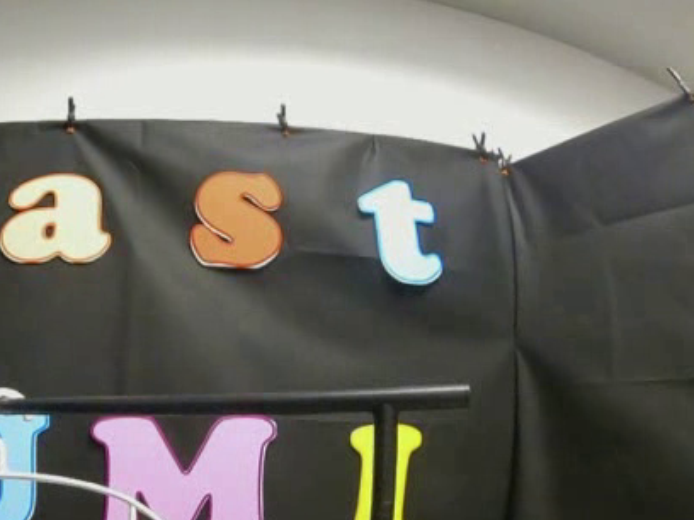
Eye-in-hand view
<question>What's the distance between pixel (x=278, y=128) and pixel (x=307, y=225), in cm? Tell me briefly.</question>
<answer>distance from pixel (x=278, y=128) to pixel (x=307, y=225) is roughly 31.4cm</answer>
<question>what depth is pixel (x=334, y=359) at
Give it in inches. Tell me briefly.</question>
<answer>The distance from the camera to pixel (x=334, y=359) is 43.9in.</answer>
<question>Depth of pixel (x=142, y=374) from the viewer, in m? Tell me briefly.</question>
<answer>Along the camera's viewing axis, pixel (x=142, y=374) is 0.957m out.</answer>
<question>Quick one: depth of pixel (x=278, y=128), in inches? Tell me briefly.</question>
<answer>In this image, the depth of pixel (x=278, y=128) is roughly 52.7in.</answer>
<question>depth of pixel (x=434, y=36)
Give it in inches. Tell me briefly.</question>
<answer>The camera sees pixel (x=434, y=36) at a depth of 89.3in.</answer>
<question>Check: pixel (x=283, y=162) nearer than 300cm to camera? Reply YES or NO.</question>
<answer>YES</answer>
